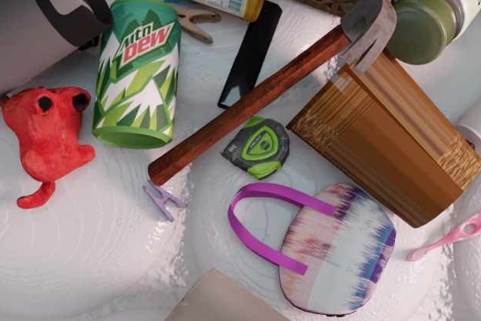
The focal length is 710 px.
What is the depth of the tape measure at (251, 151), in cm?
76.2
